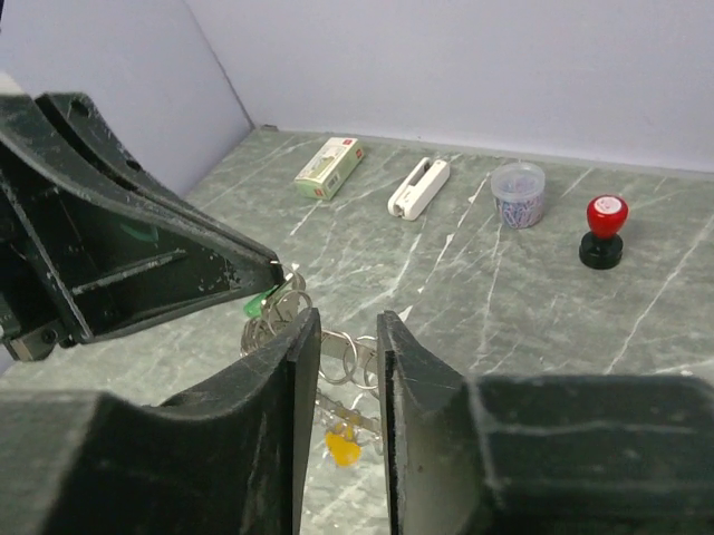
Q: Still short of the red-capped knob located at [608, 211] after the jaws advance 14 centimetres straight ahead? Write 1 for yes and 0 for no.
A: 1
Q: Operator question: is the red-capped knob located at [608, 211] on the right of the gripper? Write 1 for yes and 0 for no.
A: 1
